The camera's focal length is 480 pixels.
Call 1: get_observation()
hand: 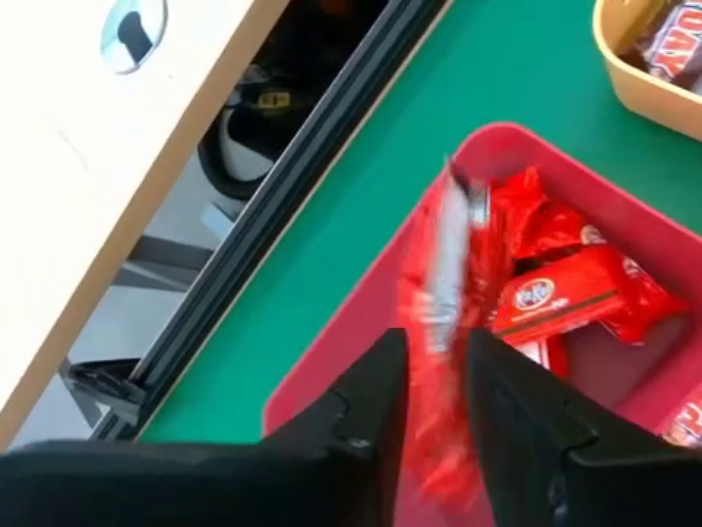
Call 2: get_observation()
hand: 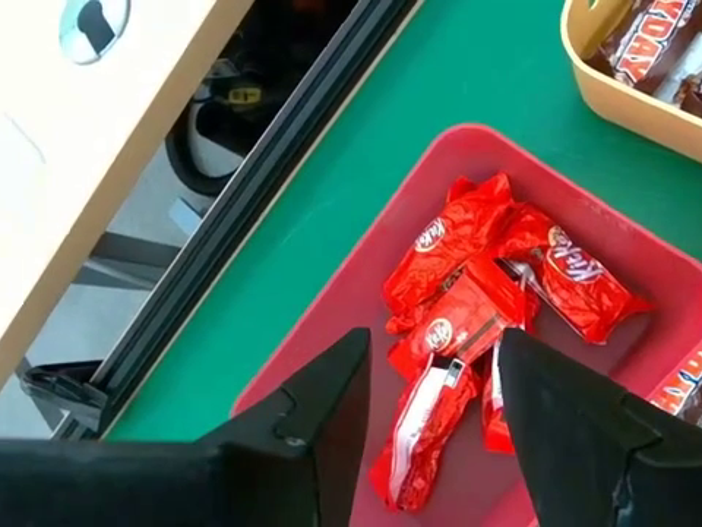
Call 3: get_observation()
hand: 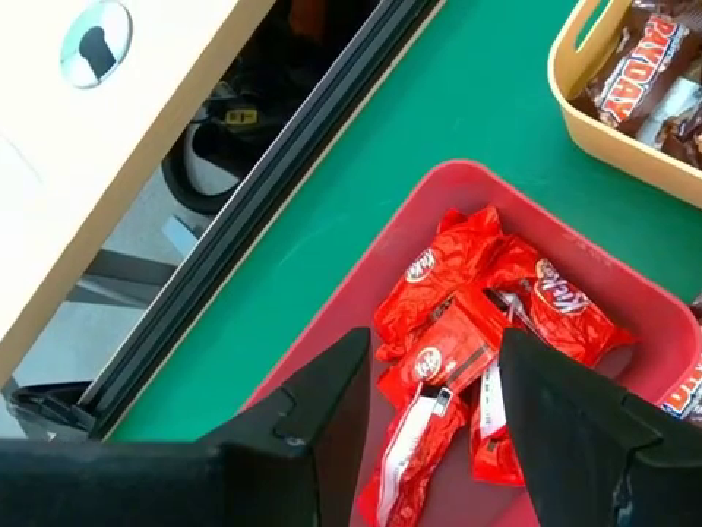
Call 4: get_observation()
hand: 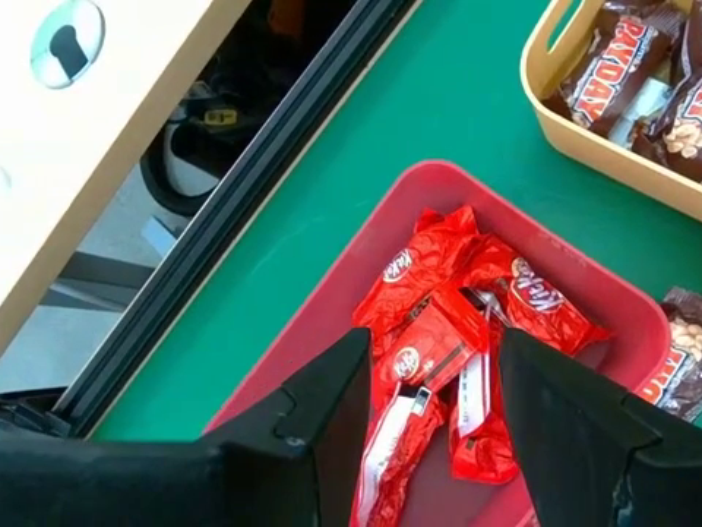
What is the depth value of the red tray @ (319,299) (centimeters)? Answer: 22.1 centimetres
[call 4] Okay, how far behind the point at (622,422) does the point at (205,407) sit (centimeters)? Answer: 24.6 centimetres
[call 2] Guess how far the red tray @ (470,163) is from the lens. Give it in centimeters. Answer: 22.1 centimetres
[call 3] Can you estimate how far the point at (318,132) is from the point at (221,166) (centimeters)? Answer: 55.1 centimetres
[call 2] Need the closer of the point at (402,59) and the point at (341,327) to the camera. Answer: the point at (341,327)
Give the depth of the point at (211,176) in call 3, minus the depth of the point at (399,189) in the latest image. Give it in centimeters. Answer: 114.9 centimetres
